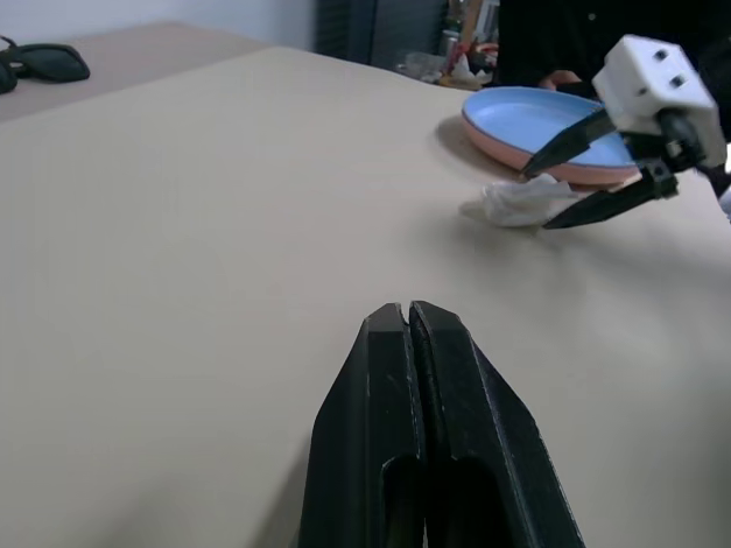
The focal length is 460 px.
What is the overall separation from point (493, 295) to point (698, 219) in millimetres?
252

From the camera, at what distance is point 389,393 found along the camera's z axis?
0.212 ft

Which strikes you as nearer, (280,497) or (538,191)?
(280,497)

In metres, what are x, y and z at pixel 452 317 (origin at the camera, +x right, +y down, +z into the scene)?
(0.016, 0.008, 0.082)

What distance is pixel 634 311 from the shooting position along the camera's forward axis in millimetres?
277

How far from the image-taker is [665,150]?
0.858ft

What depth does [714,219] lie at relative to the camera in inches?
15.72

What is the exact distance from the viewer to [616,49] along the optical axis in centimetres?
25.6

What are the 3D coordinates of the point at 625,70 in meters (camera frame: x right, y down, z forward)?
(0.141, -0.111, 0.249)

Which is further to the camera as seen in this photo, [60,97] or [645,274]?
[60,97]

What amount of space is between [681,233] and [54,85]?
1.949 feet

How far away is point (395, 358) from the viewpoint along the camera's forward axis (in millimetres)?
71

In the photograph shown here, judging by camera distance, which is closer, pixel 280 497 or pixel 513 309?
pixel 280 497

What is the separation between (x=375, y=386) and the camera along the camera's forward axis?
0.215ft

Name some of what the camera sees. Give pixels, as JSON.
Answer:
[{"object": "pink plate", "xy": [594, 175]}]

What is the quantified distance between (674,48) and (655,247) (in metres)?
0.143

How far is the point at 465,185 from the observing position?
1.268ft

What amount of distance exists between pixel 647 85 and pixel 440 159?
0.207 m
